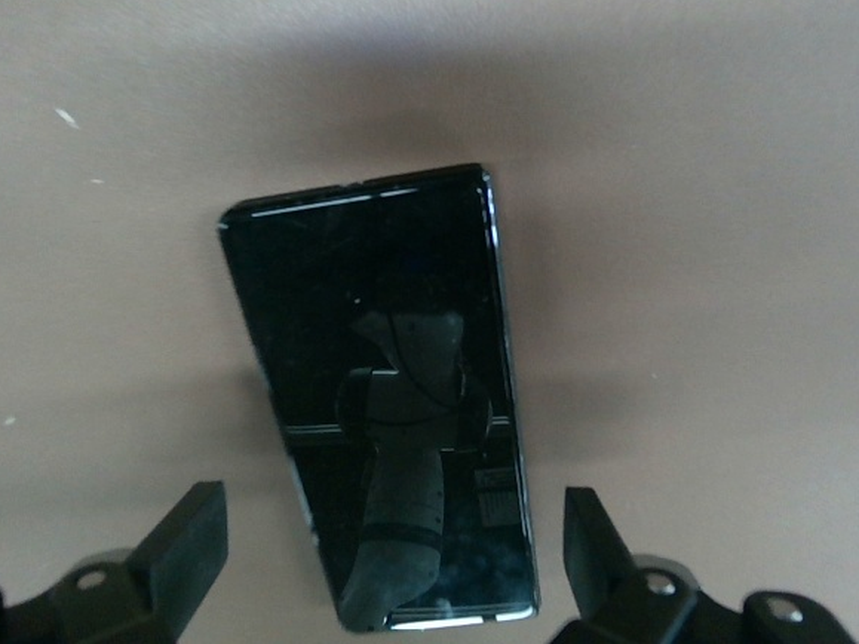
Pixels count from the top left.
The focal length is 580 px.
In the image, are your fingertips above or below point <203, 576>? Above.
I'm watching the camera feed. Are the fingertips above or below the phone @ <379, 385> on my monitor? Below.
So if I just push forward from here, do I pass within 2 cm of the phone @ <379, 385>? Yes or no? No.
